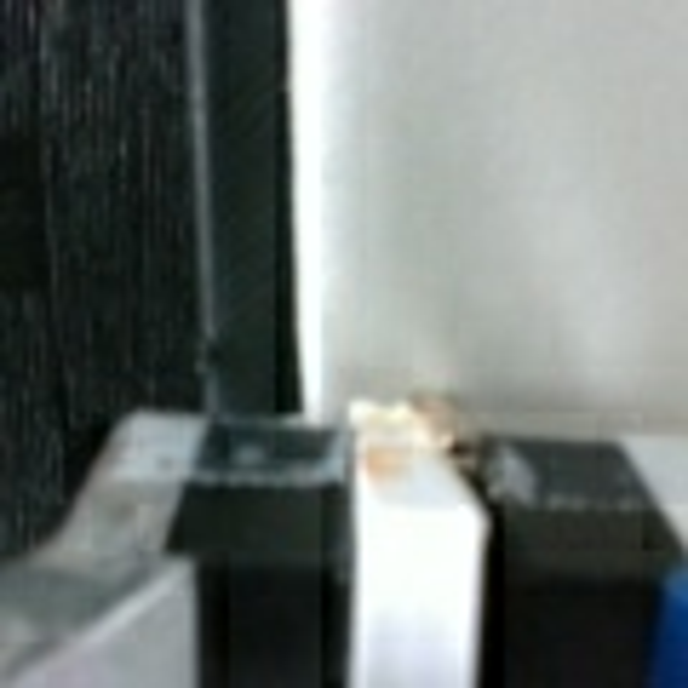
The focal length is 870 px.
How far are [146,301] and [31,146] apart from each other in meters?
0.035

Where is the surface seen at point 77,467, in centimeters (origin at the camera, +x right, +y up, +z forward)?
(-6.2, -2.0, 18.3)

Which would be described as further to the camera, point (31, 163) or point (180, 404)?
point (180, 404)

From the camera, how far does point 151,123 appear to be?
0.167 metres

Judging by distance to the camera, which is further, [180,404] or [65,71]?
[180,404]

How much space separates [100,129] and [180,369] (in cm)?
5.0

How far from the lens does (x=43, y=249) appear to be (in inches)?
6.66

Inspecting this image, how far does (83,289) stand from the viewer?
173mm

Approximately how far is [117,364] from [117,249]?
0.024 meters

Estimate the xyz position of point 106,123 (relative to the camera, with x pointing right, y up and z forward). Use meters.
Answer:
(-0.050, 0.047, 0.165)

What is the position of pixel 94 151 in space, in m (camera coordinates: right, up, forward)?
(-0.053, 0.042, 0.166)

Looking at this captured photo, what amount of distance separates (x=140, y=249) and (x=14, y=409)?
0.136 feet

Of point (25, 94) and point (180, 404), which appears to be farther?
point (180, 404)

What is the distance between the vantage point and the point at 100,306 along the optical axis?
175 millimetres

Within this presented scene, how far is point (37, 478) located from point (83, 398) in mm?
20

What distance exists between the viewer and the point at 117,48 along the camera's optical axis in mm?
162

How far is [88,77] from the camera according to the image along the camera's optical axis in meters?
0.162

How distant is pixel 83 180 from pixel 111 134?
10mm

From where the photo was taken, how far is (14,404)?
0.579 ft

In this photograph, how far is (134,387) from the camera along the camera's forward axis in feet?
0.594

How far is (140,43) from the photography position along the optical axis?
0.163 meters
